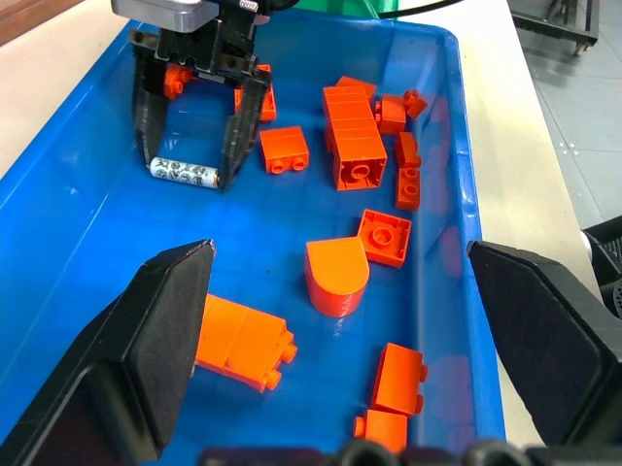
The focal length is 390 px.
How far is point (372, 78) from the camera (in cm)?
30.8
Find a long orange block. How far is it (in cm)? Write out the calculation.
Position in the image: (402, 369)
Endpoints: (395, 413), (407, 349)
Size in pixels = √((407 − 395)² + (413 − 349)²) = 65 px
Physical size ≈ 3.0 cm
Depth = focal length × physical size / size in pixels = 390 × 3.0 / 65 = 18.0 cm
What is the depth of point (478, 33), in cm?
40.3
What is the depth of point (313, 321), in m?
0.21
